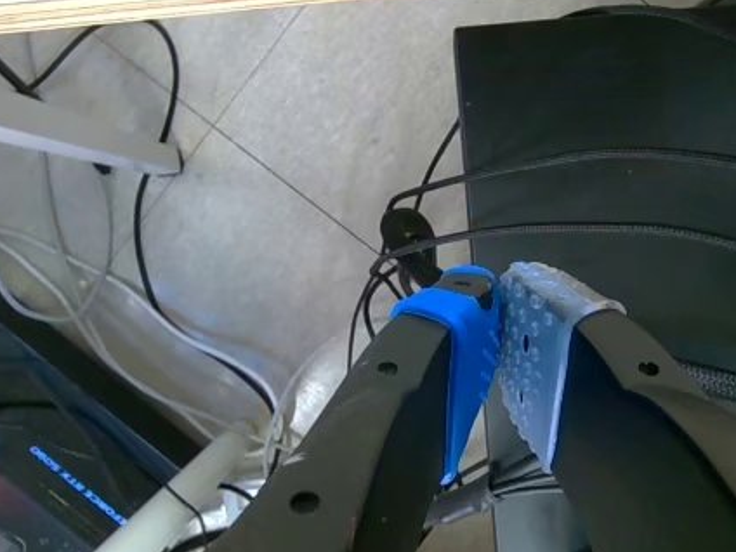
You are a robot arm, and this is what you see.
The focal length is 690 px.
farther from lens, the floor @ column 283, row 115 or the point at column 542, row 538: The floor @ column 283, row 115.
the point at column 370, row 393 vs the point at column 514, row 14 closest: The point at column 370, row 393.
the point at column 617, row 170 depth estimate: 352 mm.
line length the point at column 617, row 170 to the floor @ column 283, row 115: 590 mm.
